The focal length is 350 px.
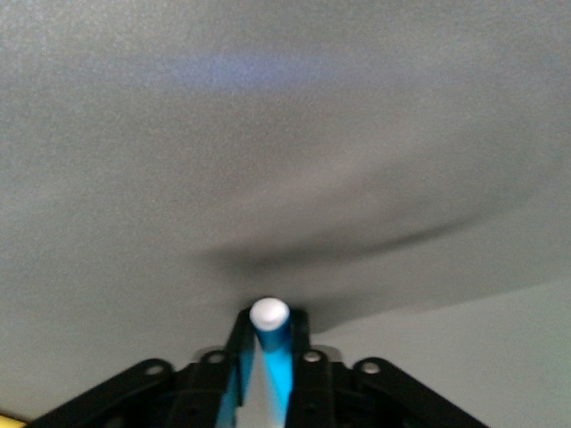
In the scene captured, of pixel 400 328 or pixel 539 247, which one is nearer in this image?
pixel 539 247

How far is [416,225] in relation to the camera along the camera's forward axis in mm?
120

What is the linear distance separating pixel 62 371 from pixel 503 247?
0.682ft

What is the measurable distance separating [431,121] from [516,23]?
0.029 m

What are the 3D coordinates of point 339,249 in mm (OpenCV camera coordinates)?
(19, 12, 126)

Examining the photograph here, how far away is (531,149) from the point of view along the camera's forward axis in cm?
10.4

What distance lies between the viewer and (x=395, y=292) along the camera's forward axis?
0.141 metres

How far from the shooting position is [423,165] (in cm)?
10.6

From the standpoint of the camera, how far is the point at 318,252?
127mm

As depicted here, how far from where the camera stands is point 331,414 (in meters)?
0.085

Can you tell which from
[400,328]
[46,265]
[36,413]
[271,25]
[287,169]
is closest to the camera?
[271,25]

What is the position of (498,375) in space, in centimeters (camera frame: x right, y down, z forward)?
(11.5, 8.8, 18.7)

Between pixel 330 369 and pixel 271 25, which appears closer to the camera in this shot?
pixel 271 25

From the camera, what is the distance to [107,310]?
14.2 cm

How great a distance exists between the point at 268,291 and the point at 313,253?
0.027 metres

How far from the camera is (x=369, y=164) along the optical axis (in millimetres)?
105

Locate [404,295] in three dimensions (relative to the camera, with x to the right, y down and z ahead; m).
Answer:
(0.048, 0.033, 0.143)

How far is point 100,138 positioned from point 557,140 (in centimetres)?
13.4

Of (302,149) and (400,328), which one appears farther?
(400,328)

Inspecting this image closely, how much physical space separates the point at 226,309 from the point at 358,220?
68mm

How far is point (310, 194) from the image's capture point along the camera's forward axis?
111mm

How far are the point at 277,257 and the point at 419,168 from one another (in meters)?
0.058

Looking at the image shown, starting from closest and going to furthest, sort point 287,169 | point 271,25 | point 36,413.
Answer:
1. point 271,25
2. point 287,169
3. point 36,413
